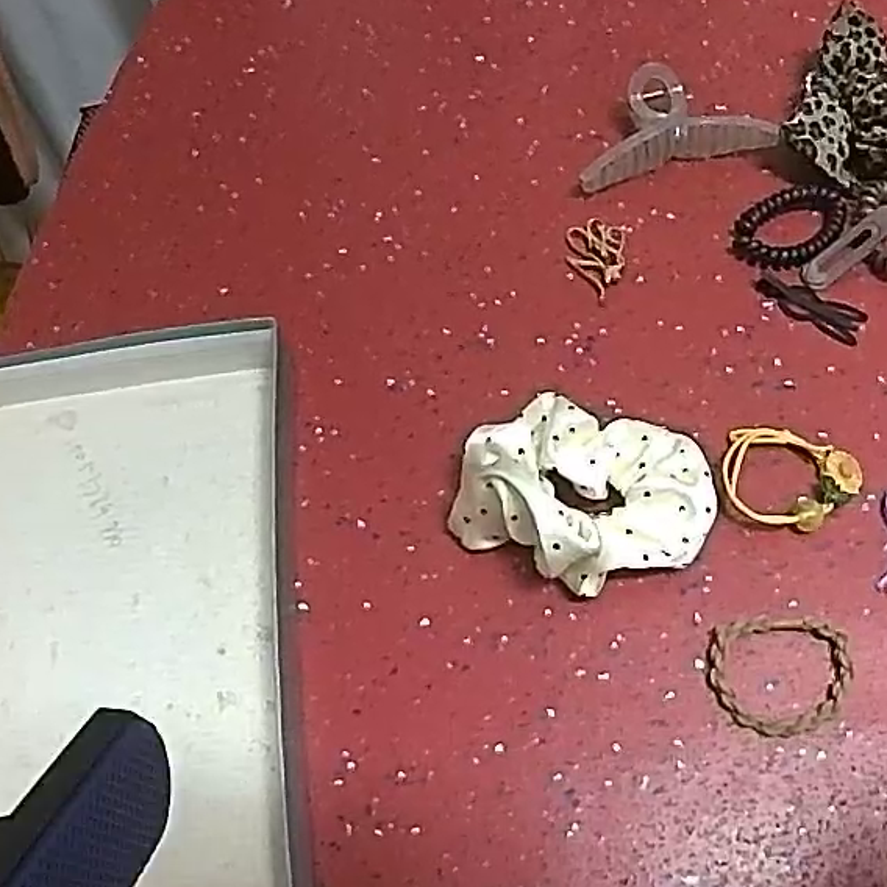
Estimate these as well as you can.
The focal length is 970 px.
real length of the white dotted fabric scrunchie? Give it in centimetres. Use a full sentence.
The true length of the white dotted fabric scrunchie, not its pixel size, is 10.2 cm.

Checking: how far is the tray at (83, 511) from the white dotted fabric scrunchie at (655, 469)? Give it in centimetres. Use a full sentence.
In the real scene, the tray at (83, 511) and the white dotted fabric scrunchie at (655, 469) are separated by 25.8 cm, point to point.

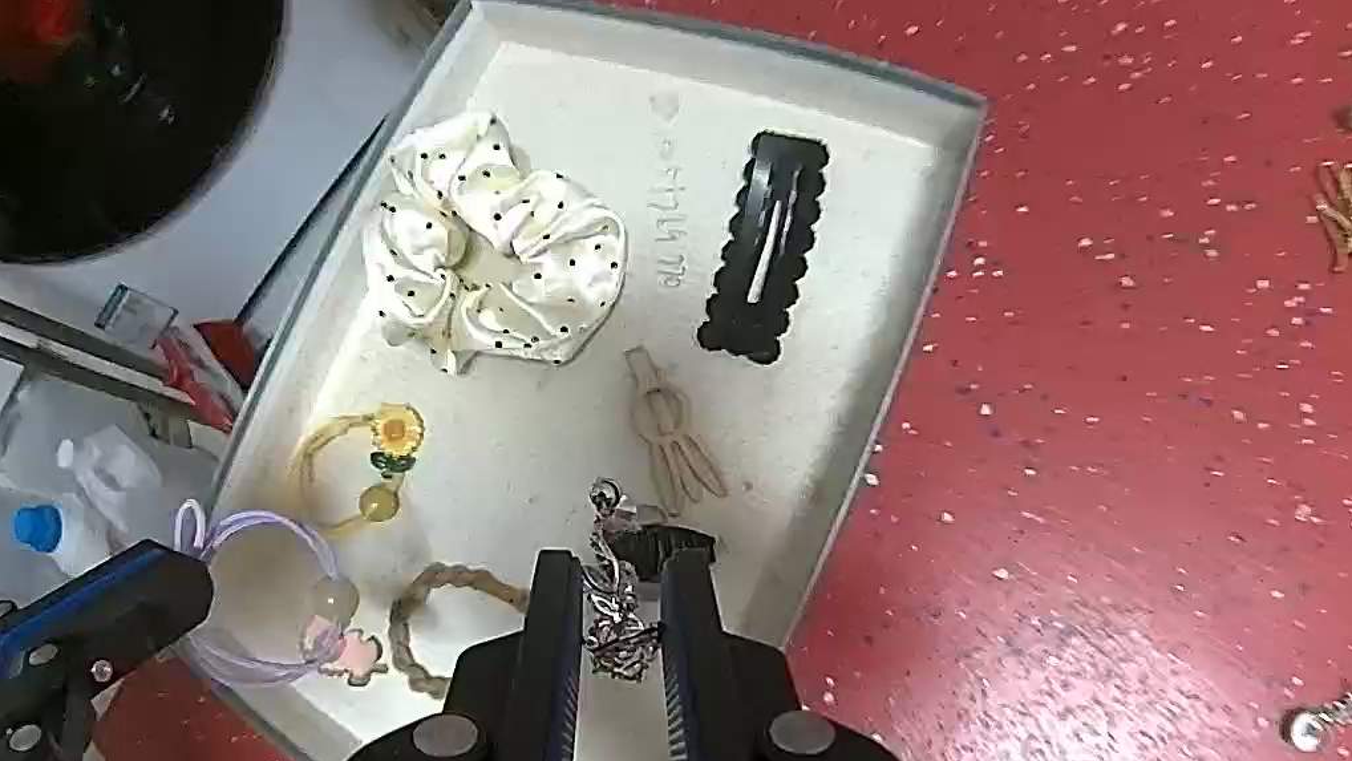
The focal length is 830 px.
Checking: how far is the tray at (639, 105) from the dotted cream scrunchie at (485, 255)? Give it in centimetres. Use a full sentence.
In the real scene, the tray at (639, 105) and the dotted cream scrunchie at (485, 255) are separated by 8.4 cm, point to point.

